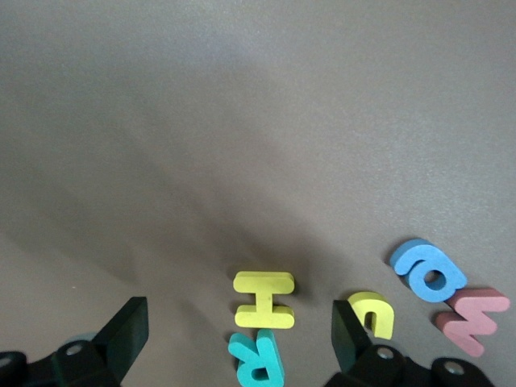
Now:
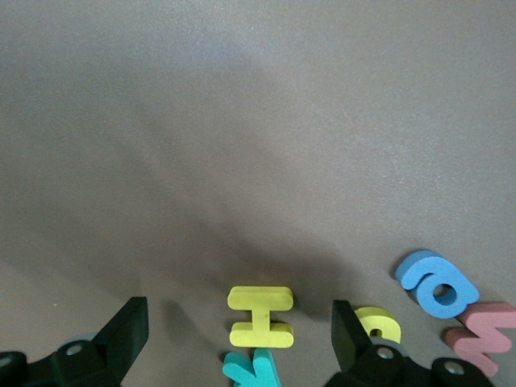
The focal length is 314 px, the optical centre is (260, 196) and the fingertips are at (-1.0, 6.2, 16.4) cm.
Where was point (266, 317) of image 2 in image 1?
[268, 300]
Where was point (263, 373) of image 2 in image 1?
[265, 352]
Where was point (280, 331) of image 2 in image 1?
[281, 313]
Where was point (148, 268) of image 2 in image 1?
[155, 253]
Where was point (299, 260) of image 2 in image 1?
[300, 247]
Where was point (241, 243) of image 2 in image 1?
[245, 231]
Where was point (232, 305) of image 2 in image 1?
[237, 288]
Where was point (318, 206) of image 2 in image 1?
[317, 197]
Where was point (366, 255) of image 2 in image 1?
[362, 243]
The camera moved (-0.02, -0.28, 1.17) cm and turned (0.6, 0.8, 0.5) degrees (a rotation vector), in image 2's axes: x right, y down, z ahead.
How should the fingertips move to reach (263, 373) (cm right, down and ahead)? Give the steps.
Same point in image 1: (265, 352)
Lens distortion: small
Without the rotation = (265, 352) rotated by (-0.6, -0.8, -0.5) degrees = (262, 356)
Disparity in y = 356 − 373 = -17 px
Pixels from centre = 356 − 196 = 160 px
Depth = (focal length × move down − pixels from centre × move ahead) / disparity = (314 × (-0.28) − 160 × 1.17) / (-17) = (-87.92 − 187.2) / (-17) = -275.12 / (-17) = 16.2 cm
Right of the camera = (x − centre x) × depth / focal length = (263 − 260) × 16.2 / 314 = 0.2 cm
Down from the camera = (y − centre y) × depth / focal length = (373 − 196) × 16.2 / 314 = 9.1 cm
Offset = (right, down, depth) − fingertips = (0.2, 9.1, 16.2) − (-1.0, 6.2, 16.4) = (1.2, 2.9, -0.2) cm
Between the fingers? no
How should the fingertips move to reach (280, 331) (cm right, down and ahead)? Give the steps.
Same point in image 1: (281, 313)
Lens distortion: small
Without the rotation = (281, 313) rotated by (-0.6, -0.8, -0.5) degrees = (278, 316)
Disparity in y = 316 − 331 = -15 px
Pixels from centre = 316 − 196 = 120 px
Depth = (focal length × move down − pixels from centre × move ahead) / disparity = (314 × (-0.28) − 120 × 1.17) / (-15) = (-87.92 − 140.4) / (-15) = -228.32 / (-15) = 15.2 cm
Right of the camera = (x − centre x) × depth / focal length = (280 − 260) × 15.2 / 314 = 1.0 cm
Down from the camera = (y − centre y) × depth / focal length = (331 − 196) × 15.2 / 314 = 6.5 cm
Offset = (right, down, depth) − fingertips = (1.0, 6.5, 15.2) − (-1.0, 6.2, 16.4) = (2.0, 0.3, -1.2) cm
Between the fingers? yes
